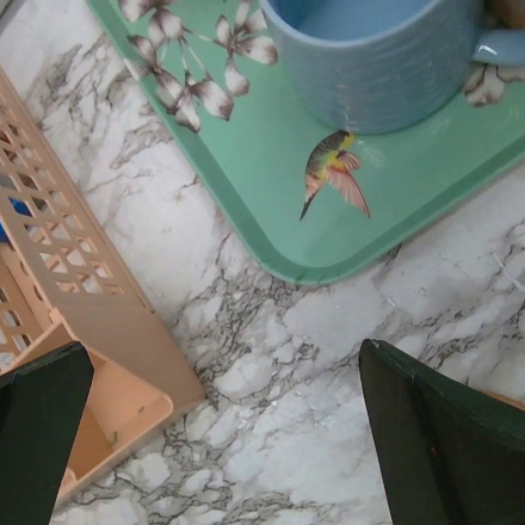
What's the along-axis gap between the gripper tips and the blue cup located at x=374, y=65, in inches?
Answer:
about 4.4 inches
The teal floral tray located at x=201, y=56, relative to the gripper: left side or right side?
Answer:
left
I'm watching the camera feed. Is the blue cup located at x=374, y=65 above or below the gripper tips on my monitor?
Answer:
above
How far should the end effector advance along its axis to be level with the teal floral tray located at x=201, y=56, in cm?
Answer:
about 22.9 centimeters
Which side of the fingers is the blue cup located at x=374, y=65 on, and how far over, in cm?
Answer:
right by 6.1 centimeters
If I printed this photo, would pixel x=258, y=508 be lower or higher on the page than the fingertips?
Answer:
lower
